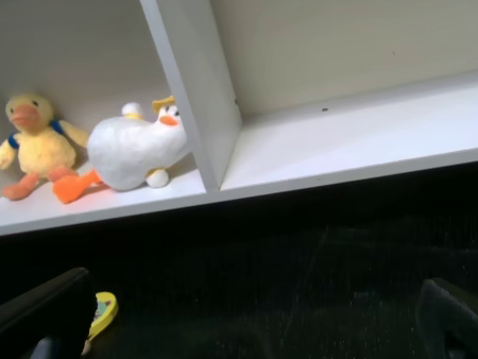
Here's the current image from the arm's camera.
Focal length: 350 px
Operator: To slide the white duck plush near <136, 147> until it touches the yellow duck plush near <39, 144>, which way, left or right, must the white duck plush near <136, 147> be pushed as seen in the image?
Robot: left
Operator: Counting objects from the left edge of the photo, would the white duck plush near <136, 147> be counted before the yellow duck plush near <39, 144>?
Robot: no
